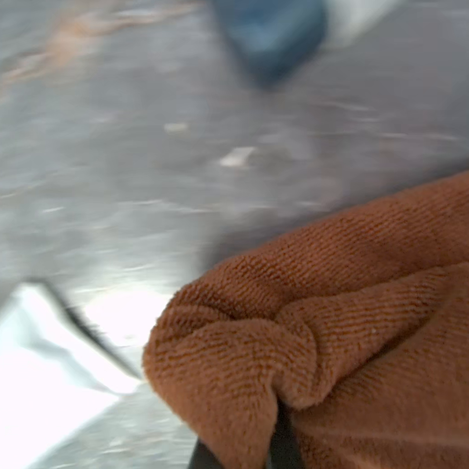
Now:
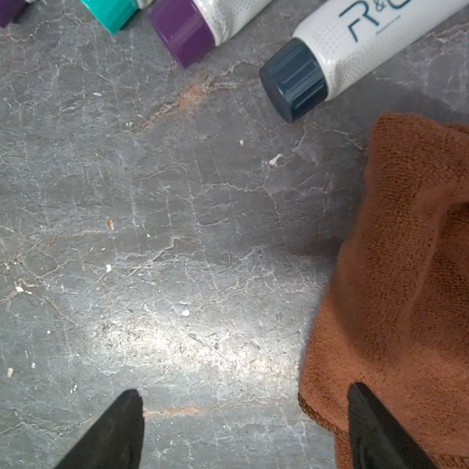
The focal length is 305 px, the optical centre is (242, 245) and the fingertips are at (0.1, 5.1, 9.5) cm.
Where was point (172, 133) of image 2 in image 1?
[49, 113]
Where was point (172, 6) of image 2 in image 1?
out of view
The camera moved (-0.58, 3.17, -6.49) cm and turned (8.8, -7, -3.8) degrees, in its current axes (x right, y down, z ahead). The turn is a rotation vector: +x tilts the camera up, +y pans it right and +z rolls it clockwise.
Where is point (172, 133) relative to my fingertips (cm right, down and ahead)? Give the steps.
In image 1: (49, 113)
Lens distortion: small
Without the rotation = (49, 113) rotated by (-8.8, 7, 3.8) degrees = (112, 162)
Shift in x = 112 - 172 = -60 px
Pixels from centre = 112 - 242 = -130 px
Depth = (focal length * move right - pixels from centre * move ahead) / shift = (305 * (-0.58) - (-130) * (-6.49)) / (-60) = (-176.9 - 843.7) / (-60) = -1020.6 / (-60) = 17.0 cm
Right of the camera ≈ -3.9 cm
Down from the camera ≈ -5.8 cm
From the fingertips = (right, down, depth) - fingertips = (-3.9, -5.8, 17.0) - (0.1, 5.1, 9.5) = (-4.0, -10.9, 7.5) cm
If I closed now, would that point be between the fingertips? no
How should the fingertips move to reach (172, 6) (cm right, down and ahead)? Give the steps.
In image 1: out of view, so can't triangulate
Estimated depth ≈ 13.2 cm
Right of the camera ≈ -3.0 cm
Down from the camera ≈ -9.6 cm
From the fingertips = (right, down, depth) - fingertips = (-3.0, -9.6, 13.2) - (0.1, 5.1, 9.5) = (-3.1, -14.7, 3.7) cm
If I closed now, would that point be between the fingertips? no
